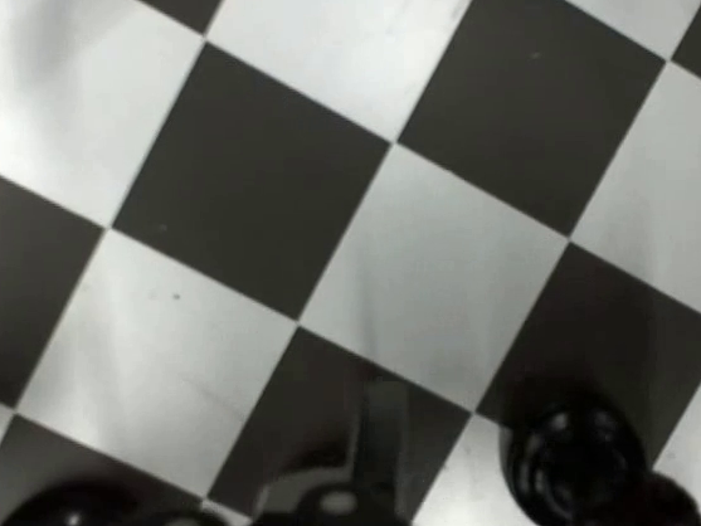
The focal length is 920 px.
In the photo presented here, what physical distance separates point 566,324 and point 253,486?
0.071 metres

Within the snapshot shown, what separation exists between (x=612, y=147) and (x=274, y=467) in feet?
0.302

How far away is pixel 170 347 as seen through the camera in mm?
181

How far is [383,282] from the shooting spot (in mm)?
181

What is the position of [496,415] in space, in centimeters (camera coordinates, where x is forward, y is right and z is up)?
(18.3, 3.0, -3.1)

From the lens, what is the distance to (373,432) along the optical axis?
0.138 m

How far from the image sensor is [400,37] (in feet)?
0.581

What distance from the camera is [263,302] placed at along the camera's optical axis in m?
0.181

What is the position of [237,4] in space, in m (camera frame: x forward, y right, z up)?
(0.176, -0.020, 0.047)

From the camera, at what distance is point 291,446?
18.3cm

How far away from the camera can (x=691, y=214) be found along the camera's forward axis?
18.1 cm

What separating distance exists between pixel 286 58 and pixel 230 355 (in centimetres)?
5.7

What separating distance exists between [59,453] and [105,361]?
0.020 m

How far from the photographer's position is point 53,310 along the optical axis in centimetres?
18.1

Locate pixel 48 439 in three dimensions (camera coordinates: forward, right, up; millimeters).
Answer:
(183, -58, -34)

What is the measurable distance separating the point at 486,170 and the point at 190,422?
76 millimetres

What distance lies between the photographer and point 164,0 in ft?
0.578

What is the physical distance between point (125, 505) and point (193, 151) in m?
0.070
